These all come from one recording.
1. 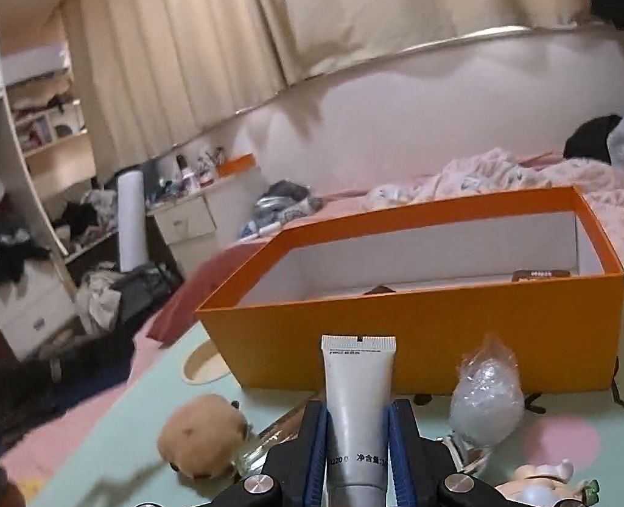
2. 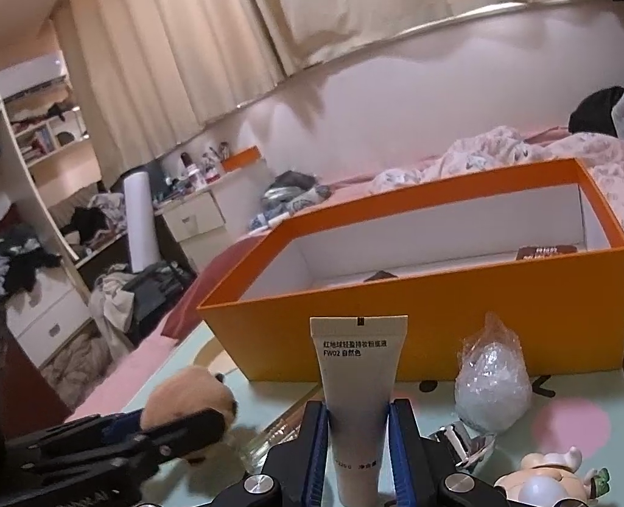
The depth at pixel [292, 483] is 7 cm.
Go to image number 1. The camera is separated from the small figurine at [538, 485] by 8 cm.
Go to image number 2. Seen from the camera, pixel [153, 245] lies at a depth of 181 cm.
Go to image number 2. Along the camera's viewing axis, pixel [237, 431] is 21 cm out.
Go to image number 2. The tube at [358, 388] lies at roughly 10 cm from the camera.
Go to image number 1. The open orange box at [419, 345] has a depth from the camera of 17 cm.
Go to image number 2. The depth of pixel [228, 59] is 157 cm.
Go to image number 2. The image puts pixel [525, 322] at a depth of 14 cm.
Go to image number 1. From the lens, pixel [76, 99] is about 213 cm away.
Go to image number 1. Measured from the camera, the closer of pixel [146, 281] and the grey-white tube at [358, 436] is the grey-white tube at [358, 436].
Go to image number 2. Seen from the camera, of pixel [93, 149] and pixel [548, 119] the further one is pixel [93, 149].
